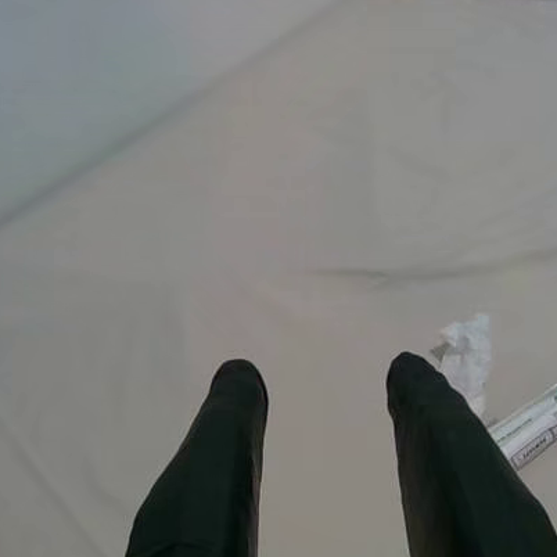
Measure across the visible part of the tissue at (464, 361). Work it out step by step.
Actual span: about 4.7 cm
Edge pixels: (430, 357), (489, 365)
Span in the image = sqrt((489 - 430)^2 + (365 - 357)^2) = 60 px
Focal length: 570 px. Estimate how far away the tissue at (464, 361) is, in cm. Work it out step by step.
Depth = focal length * actual span / span in the image = 570 * 4.7 / 60 = 44.6 cm
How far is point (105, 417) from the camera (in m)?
0.534
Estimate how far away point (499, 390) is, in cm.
43.9
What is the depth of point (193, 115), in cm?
88.4
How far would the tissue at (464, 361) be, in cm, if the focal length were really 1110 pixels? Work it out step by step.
Depth = focal length * actual span / span in the image = 1110 * 4.7 / 60 = 87.0 cm
